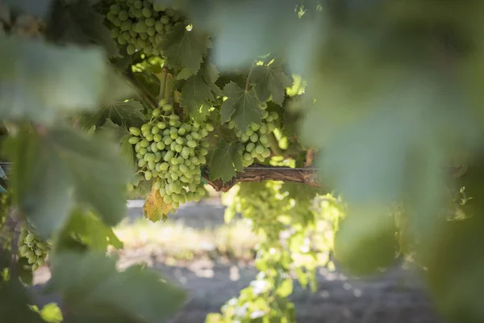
What's the depth to the sunlit leaf located at column 240, row 106, in mm? Number only. 1140
Distance of the green leaf located at column 66, row 176 from the lens, in mm? Number only. 634
Give an estimate of the distance between the green leaf located at column 66, row 176 and the sunlit leaf located at column 240, row 106. In mm, please. Number only. 544
Relative to the spot at pixel column 410, row 165, how far back does the spot at pixel column 173, row 134 sit, in mm? Number only. 570
Distance of the unripe grape bunch located at column 172, row 154 from the lens, in mm? Number only. 1151
